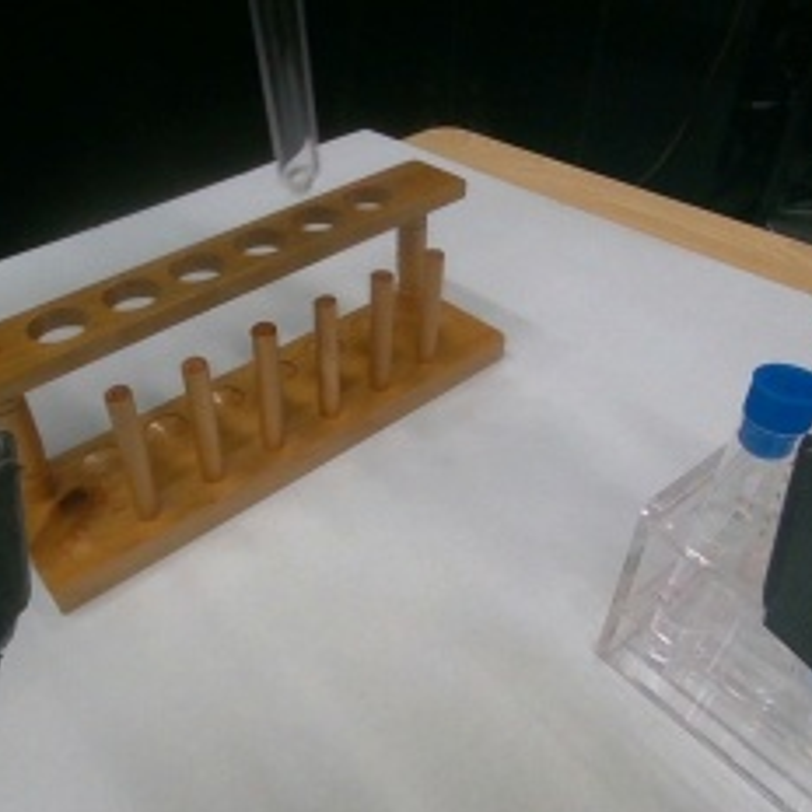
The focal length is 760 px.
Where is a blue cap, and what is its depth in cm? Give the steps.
Location: (789, 390)
Edge pixels: (765, 458), (795, 368)
Span in pixels = √((795 - 765)² + (458 - 368)²) = 95 px
Physical span ≈ 2.3 cm
Depth = focal length · physical span / span in pixels = 760 · 2.3 / 95 = 18.4 cm
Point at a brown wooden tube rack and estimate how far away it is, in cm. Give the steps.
Location: (260, 425)
Edge pixels: (183, 251), (303, 473)
Span in pixels = √((303 - 183)² + (473 - 251)²) = 252 px
Physical span ≈ 10.4 cm
Depth = focal length · physical span / span in pixels = 760 · 10.4 / 252 = 31.4 cm
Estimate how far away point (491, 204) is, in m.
0.521
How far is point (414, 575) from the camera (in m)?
0.287
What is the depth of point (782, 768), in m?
0.224
